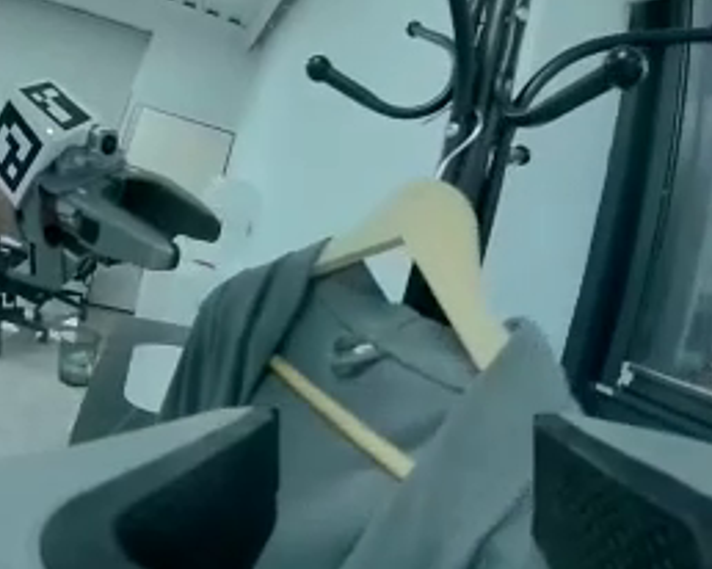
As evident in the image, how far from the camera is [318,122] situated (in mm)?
1381

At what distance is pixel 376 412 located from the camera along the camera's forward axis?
0.228 meters

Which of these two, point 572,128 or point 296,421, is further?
point 572,128

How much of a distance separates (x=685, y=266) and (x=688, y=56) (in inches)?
14.83

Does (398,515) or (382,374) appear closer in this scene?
(398,515)

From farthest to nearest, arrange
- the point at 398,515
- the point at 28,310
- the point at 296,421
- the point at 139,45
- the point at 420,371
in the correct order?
the point at 139,45 → the point at 28,310 → the point at 296,421 → the point at 420,371 → the point at 398,515

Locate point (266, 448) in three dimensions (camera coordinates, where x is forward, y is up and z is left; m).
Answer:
(0.092, -0.037, 0.020)

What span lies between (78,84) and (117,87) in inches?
15.27

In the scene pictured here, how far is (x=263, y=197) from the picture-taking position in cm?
194.2

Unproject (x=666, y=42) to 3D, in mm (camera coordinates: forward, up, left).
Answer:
(254, 195, -261)

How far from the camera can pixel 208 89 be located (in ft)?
12.066

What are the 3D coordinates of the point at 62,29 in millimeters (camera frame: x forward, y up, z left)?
(3177, 2328, 2965)

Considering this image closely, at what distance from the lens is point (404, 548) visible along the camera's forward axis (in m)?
0.170

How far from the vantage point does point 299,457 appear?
0.805ft

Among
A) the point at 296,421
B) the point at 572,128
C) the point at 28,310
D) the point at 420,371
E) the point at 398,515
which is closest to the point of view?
the point at 398,515

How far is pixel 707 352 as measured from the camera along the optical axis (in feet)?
1.647

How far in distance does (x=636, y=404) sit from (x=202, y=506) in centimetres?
68.5

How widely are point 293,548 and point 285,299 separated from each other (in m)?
0.160

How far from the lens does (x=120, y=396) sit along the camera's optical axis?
912 millimetres

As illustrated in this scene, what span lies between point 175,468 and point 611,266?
70.1 cm

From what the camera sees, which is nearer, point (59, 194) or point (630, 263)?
point (59, 194)

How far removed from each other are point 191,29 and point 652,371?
14.597 feet

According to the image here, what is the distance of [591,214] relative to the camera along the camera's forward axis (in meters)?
0.619
